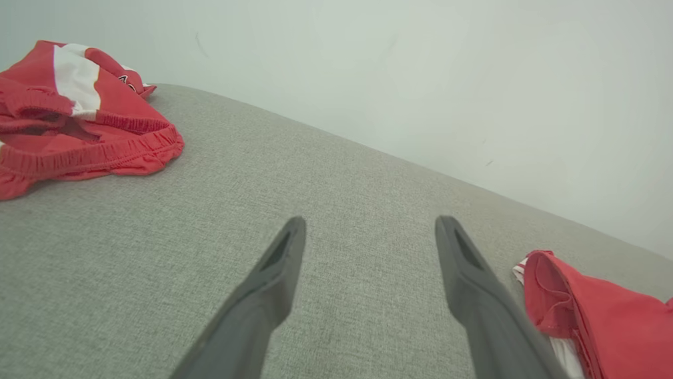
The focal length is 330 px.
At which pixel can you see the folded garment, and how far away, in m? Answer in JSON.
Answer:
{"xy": [646, 350], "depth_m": 0.203}

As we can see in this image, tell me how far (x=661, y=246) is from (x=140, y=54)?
1173mm

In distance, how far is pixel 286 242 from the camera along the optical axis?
0.099 m

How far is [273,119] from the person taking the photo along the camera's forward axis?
1.513 ft

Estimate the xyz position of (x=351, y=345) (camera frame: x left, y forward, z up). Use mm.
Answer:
(-9, 192, -97)

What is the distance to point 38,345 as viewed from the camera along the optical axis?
0.158 metres

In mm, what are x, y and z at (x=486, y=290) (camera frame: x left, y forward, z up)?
(-36, 72, -24)

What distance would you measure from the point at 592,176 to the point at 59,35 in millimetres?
1062

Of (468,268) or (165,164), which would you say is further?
(165,164)

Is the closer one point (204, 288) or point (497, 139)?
point (204, 288)

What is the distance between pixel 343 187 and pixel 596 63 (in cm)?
53.4

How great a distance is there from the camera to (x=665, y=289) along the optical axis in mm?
359

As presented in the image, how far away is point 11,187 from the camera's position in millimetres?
221

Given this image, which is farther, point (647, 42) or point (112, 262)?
point (647, 42)

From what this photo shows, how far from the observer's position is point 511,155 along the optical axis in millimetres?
618

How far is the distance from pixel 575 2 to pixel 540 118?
0.622ft

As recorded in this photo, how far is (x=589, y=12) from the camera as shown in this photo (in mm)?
501

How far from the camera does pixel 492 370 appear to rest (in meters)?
0.060
